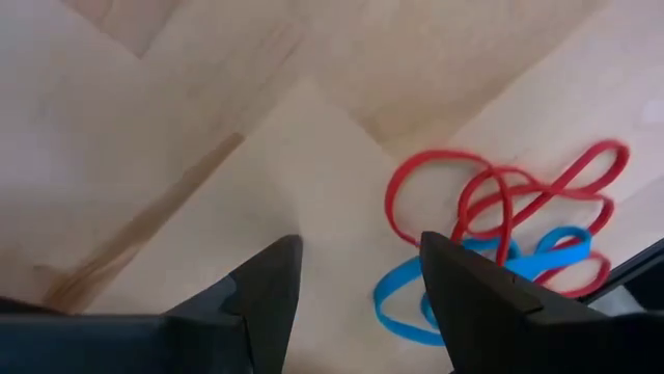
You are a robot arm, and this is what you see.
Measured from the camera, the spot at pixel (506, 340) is 6.3 centimeters away.
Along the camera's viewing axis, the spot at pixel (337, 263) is 12.0 centimeters out.
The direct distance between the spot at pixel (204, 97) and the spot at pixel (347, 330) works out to 11.4 centimeters.
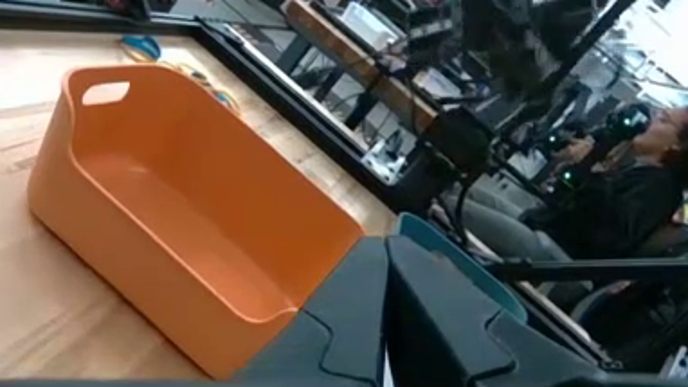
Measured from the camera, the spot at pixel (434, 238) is 54.4 centimeters away.
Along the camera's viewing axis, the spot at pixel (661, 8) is 408.3 centimeters out.
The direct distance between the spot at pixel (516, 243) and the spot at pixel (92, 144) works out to 189.3 centimeters.
